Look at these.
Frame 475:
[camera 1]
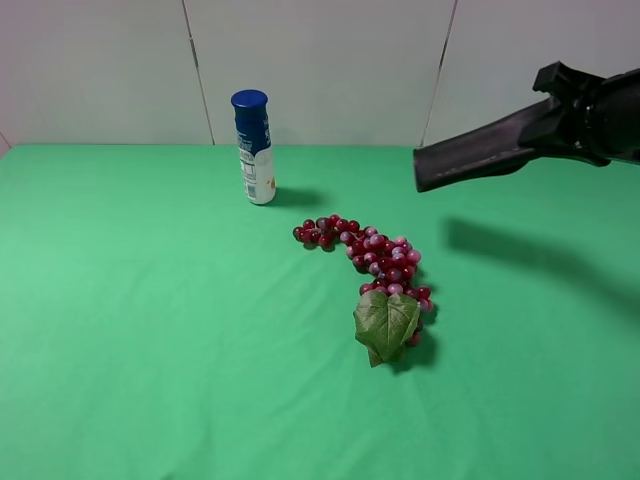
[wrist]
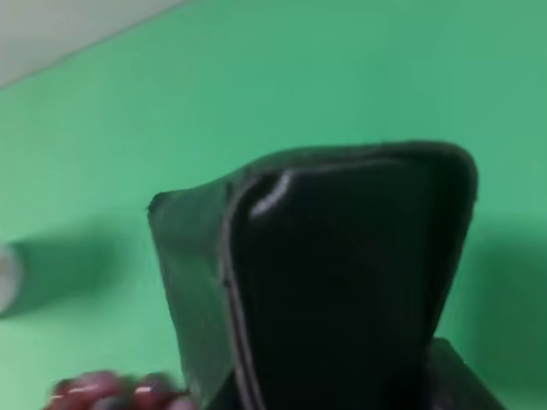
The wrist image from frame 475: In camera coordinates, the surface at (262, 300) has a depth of 0.079 m.
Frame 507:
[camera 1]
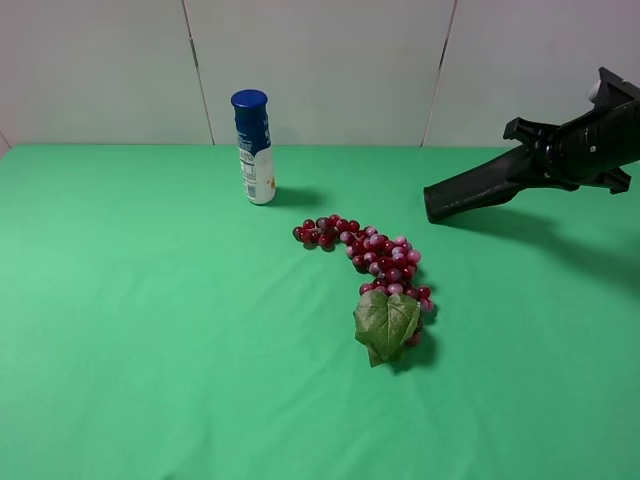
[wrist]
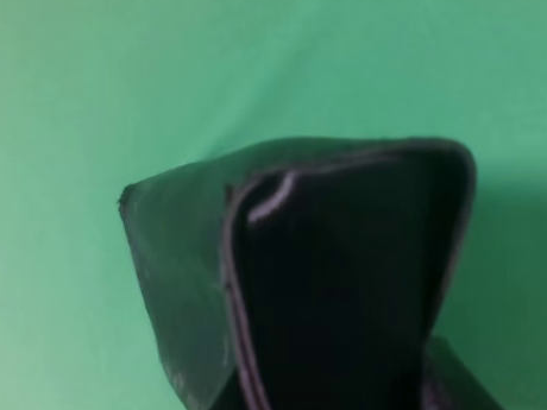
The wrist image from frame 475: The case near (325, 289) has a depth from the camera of 0.083 m.
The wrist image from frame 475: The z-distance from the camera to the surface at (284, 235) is 0.078 m.
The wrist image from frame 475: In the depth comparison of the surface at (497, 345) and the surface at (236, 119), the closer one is the surface at (497, 345).
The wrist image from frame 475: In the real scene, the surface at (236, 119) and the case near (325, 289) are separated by 0.325 m, point to point.
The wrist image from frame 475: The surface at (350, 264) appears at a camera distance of 0.083 m.
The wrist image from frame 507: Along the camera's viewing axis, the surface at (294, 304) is 0.082 m out.
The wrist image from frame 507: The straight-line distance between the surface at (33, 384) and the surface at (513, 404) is 0.170 m.
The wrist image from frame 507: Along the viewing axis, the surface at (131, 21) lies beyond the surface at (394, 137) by 0.053 m.
